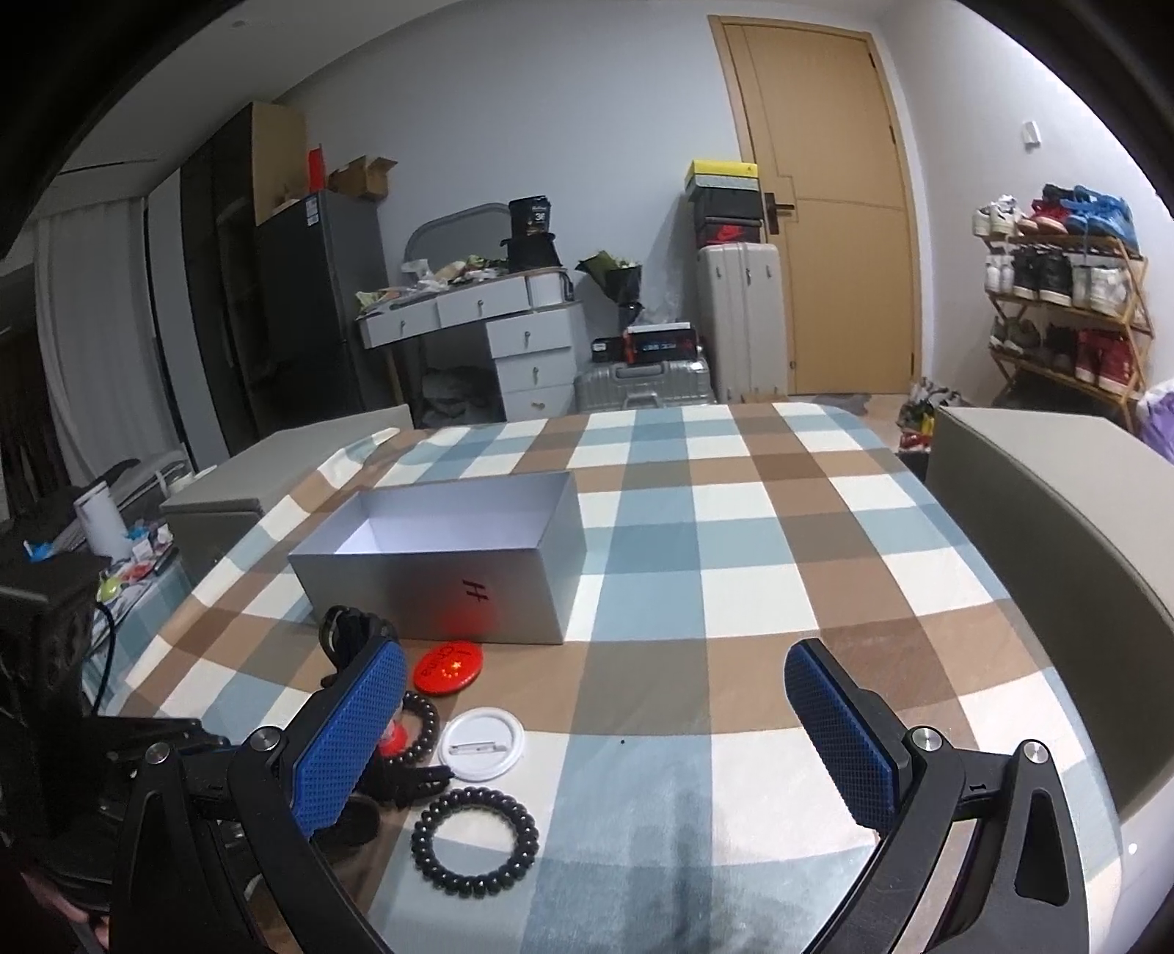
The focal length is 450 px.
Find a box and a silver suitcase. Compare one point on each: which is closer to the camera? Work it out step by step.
Box: at (483, 558), depth ≈ 22.1 cm
Silver suitcase: at (670, 382), depth ≈ 145.5 cm
Compare the depths: 22.1 < 145.5
Closer to the camera: box
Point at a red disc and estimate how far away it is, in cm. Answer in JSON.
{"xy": [446, 667], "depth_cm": 22.7}
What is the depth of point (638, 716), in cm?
19.4
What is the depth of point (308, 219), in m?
1.423
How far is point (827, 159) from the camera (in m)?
1.478
